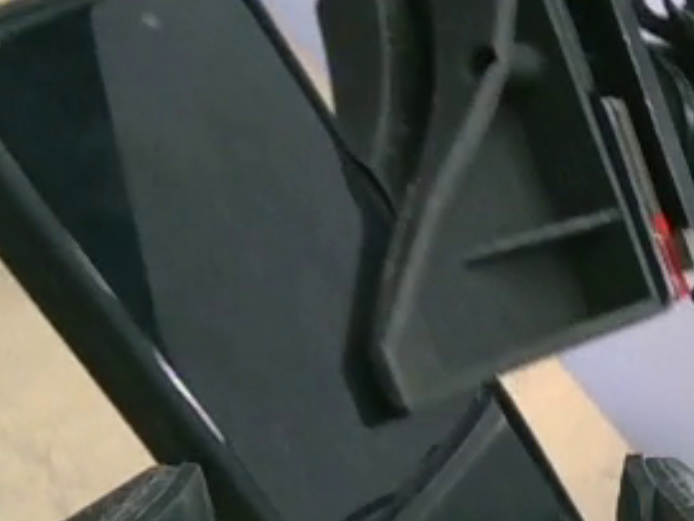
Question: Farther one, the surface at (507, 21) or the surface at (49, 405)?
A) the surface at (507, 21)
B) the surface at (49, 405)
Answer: B

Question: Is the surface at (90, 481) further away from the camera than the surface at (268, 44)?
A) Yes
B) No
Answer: A

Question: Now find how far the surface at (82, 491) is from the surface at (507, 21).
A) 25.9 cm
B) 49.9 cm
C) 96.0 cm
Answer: A

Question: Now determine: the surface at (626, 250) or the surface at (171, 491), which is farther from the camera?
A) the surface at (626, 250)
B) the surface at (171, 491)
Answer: A

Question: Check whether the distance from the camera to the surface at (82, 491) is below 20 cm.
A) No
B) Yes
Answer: A

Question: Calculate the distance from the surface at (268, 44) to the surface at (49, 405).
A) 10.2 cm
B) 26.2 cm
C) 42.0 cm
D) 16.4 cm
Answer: B

